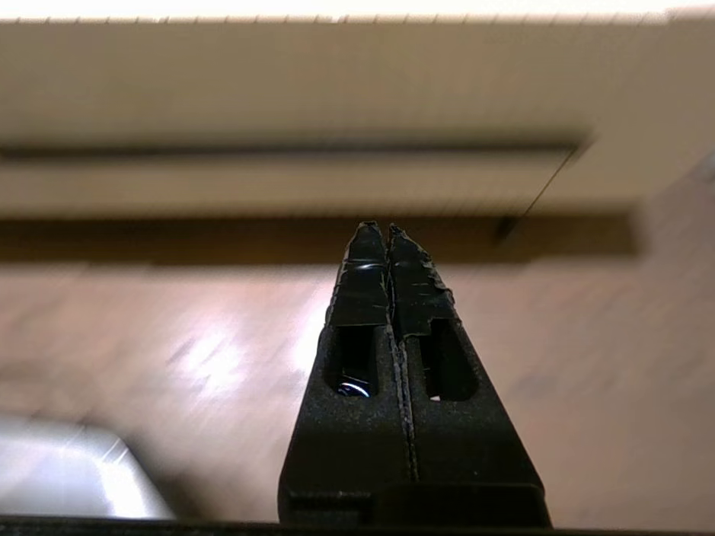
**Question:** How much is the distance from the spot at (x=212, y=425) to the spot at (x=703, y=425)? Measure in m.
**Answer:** 0.65 m

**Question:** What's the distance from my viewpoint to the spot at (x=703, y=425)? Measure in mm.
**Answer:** 653 mm

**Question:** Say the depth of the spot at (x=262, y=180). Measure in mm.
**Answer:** 529 mm

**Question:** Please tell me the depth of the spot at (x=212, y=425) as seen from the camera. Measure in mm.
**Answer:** 649 mm

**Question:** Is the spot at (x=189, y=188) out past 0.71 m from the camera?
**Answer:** no

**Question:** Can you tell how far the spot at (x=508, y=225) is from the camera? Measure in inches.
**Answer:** 29 in

